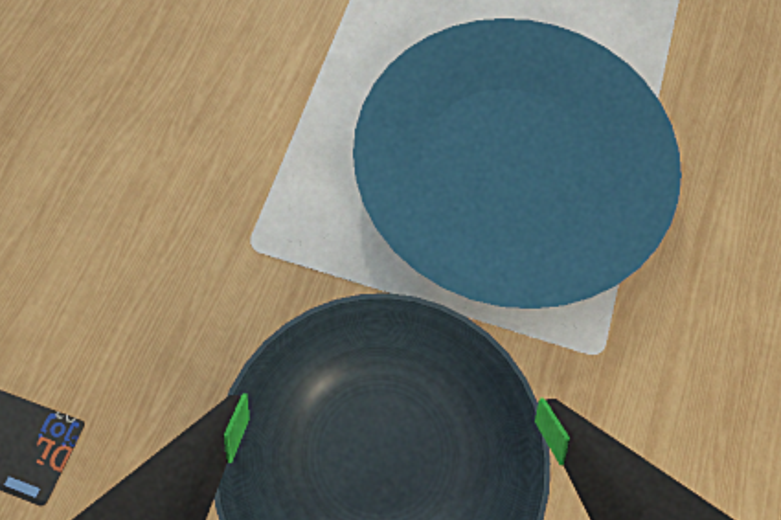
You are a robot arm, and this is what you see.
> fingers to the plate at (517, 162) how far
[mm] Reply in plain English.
roughly 255 mm
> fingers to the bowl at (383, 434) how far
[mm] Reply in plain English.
roughly 148 mm
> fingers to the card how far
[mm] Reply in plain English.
roughly 281 mm
